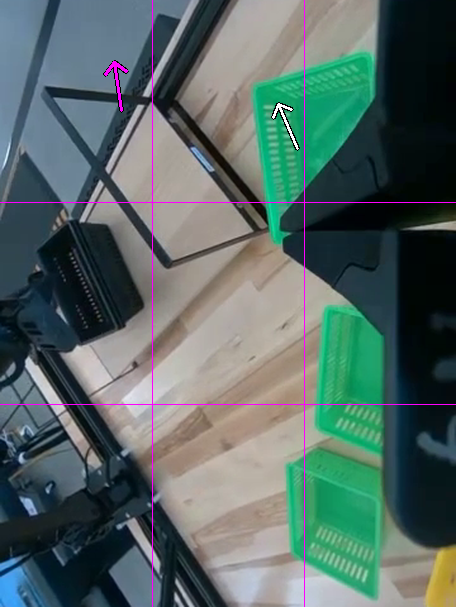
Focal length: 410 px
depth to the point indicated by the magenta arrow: 1603 millimetres
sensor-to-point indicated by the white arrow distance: 388 millimetres
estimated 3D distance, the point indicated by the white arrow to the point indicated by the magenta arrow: 1533 millimetres
